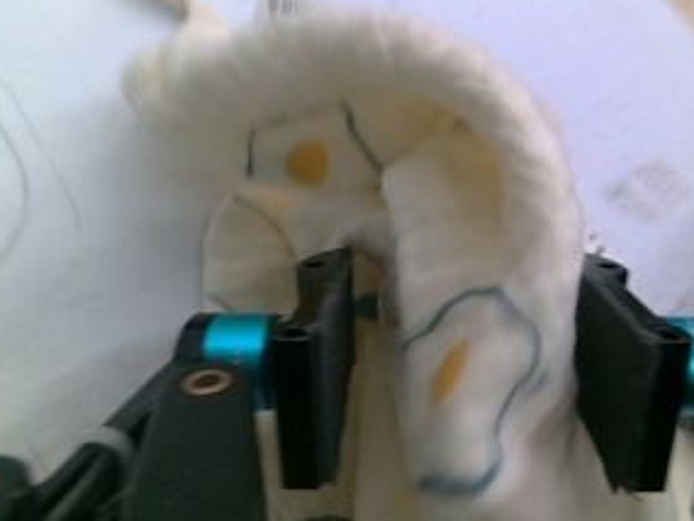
Question: Depth reading at the point at [135, 383] in cm?
Answer: It's 11.1 centimeters away.

Question: Which of the point at [349, 514] and the point at [154, 130] is the camera farther from?
Answer: The point at [154, 130] is more distant.

Question: Report the point-to-point distance between the point at [349, 514] and the point at [680, 251]. Give it in cm.
Answer: I get 17.6 centimeters.

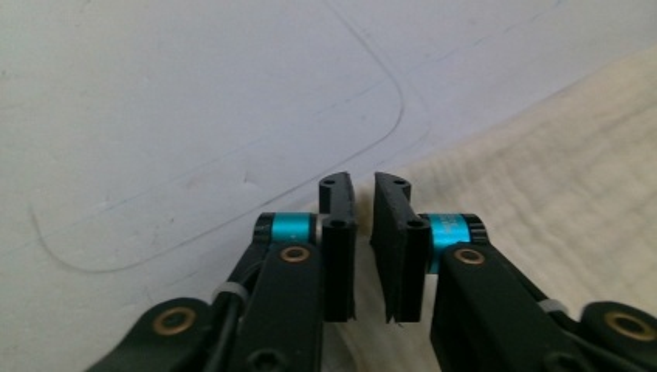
Question: Depth reading at the point at [275, 234] in cm?
Answer: It's 8.2 centimeters away.

Question: Report the point-to-point distance between the point at [275, 234] and the point at [571, 90]. Give it in cm.
Answer: I get 15.3 centimeters.

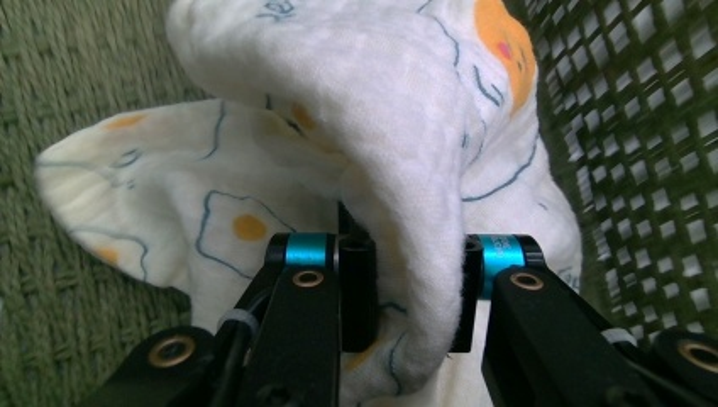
Question: Depth reading at the point at [117, 331] in cm?
Answer: It's 14.1 centimeters away.

Question: Report the point-to-point distance between the point at [87, 156] and the point at [73, 160]. Give it in cm.
Answer: I get 0.4 centimeters.

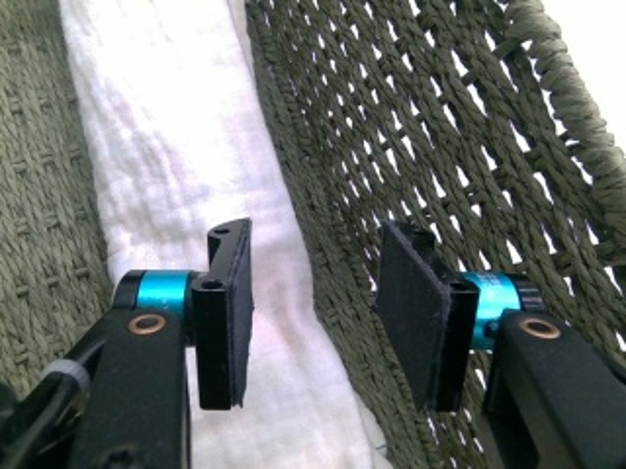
Question: Depth reading at the point at [171, 28] in cm?
Answer: It's 15.5 centimeters away.

Question: Report the point-to-point distance between the point at [196, 116] and the point at [448, 389]. Give it in cm.
Answer: I get 12.3 centimeters.

